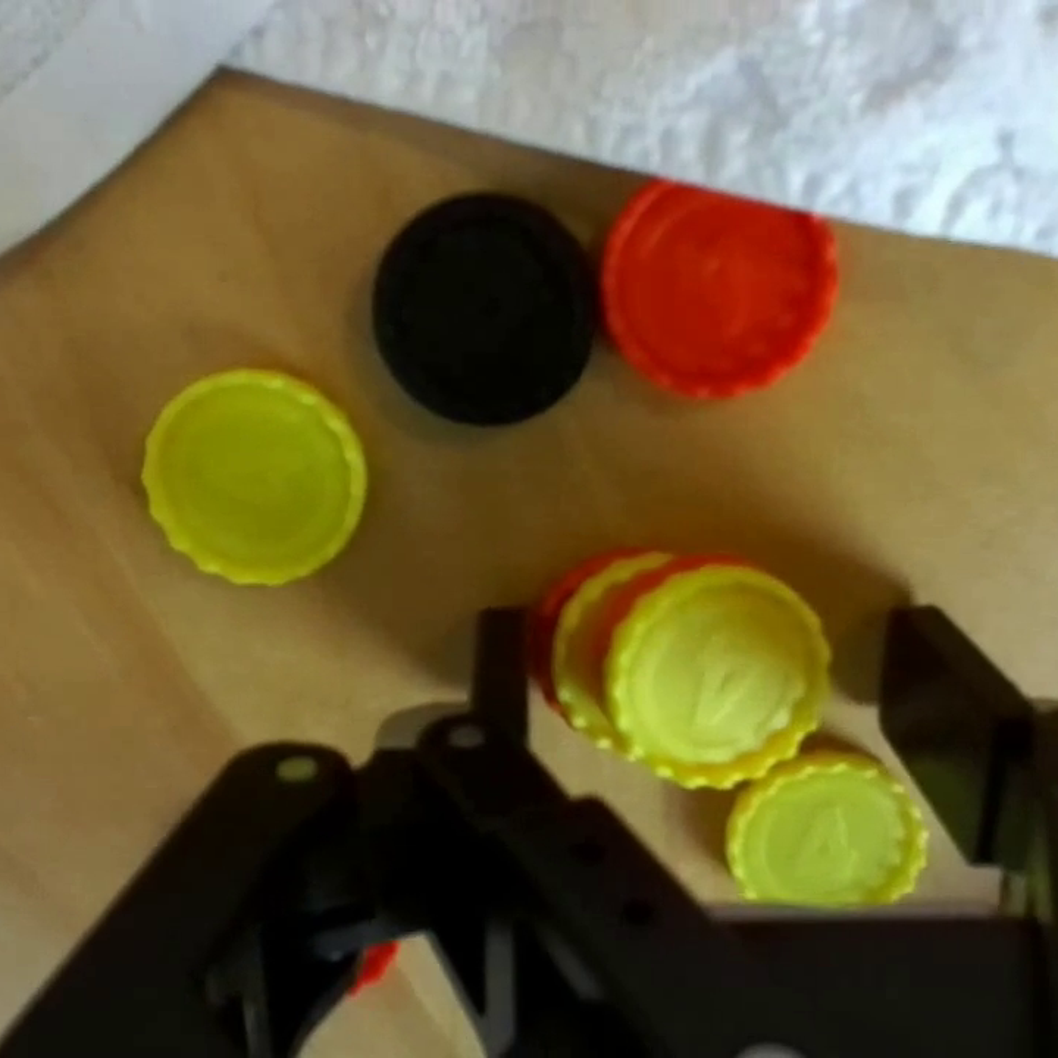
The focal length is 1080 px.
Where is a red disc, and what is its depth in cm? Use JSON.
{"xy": [720, 290], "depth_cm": 14.7}
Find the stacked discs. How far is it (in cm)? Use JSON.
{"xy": [723, 678], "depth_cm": 14.8}
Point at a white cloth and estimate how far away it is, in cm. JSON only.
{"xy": [820, 118], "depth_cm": 12.6}
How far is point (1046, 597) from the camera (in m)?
0.164
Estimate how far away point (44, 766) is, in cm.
17.8
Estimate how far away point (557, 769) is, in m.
0.176
